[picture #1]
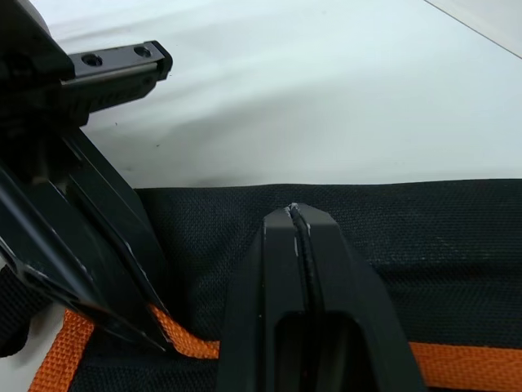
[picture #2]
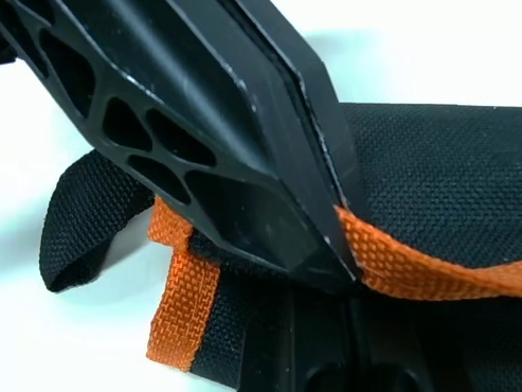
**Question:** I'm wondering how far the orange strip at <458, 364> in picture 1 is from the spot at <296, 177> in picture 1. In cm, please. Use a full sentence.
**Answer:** Taking depth into account, the spot at <296, 177> in picture 1 and the orange strip at <458, 364> in picture 1 are 8.2 centimeters apart.

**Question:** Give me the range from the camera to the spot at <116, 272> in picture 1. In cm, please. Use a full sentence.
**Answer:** Measured from the camera, the spot at <116, 272> in picture 1 is 7.9 centimeters away.

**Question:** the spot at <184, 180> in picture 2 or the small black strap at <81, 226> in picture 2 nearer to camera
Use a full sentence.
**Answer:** Of the spot at <184, 180> in picture 2 and the small black strap at <81, 226> in picture 2, nearest the camera position is the spot at <184, 180> in picture 2.

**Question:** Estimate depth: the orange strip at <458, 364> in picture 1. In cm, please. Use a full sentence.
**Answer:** Looking through the camera, the orange strip at <458, 364> in picture 1 is about 7.8 centimeters away.

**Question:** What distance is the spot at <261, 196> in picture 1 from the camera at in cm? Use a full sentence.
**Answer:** The spot at <261, 196> in picture 1 lies at roughly 11.2 centimeters from the camera.

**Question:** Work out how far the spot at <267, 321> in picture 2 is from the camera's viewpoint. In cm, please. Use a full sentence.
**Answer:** The spot at <267, 321> in picture 2 lies at roughly 7.0 centimeters from the camera.

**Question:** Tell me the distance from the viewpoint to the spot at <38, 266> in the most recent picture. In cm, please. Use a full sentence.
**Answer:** The estimated depth of the spot at <38, 266> in the most recent picture from the camera is 9.8 centimeters.

